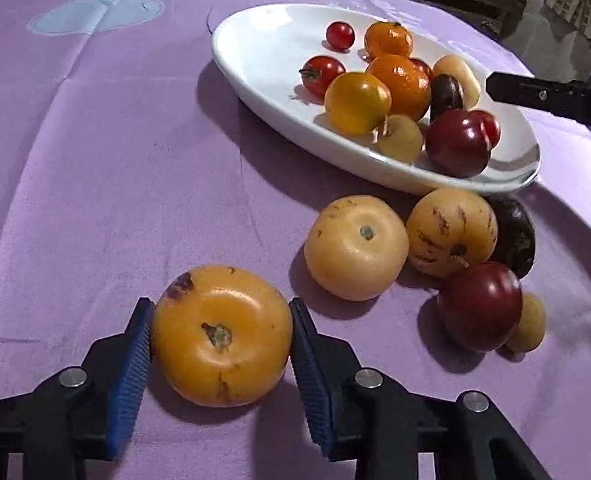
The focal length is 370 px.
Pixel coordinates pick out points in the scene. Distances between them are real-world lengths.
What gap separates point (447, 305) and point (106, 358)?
0.13m

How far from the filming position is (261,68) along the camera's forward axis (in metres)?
0.25

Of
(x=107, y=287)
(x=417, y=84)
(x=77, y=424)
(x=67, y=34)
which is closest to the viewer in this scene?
(x=77, y=424)

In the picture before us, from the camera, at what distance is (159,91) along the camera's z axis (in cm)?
23.1

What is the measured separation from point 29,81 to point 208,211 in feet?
0.66

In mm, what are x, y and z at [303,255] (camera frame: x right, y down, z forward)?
(4, 7, 171)

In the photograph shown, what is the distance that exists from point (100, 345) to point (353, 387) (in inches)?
2.56

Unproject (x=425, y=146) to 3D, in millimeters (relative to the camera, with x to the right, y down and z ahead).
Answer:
(81, -55, 212)

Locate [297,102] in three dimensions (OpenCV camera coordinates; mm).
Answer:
(4, -91, 236)

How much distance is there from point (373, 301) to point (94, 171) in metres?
0.15

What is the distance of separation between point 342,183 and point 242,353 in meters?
0.13

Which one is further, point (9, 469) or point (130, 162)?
point (130, 162)

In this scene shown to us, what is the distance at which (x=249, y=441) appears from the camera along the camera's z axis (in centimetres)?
11.6

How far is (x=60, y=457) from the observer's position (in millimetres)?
48

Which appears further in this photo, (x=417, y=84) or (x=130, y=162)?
(x=417, y=84)

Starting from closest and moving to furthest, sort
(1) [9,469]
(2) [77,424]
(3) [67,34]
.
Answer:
(2) [77,424] < (1) [9,469] < (3) [67,34]

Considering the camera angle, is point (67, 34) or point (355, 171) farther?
point (67, 34)

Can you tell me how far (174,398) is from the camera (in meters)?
0.12

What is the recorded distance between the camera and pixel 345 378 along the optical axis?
8.6cm

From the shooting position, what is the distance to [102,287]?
13.7 cm

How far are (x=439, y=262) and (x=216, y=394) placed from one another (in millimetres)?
112

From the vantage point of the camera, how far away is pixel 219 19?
1.123ft

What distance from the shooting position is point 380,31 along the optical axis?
0.29 metres
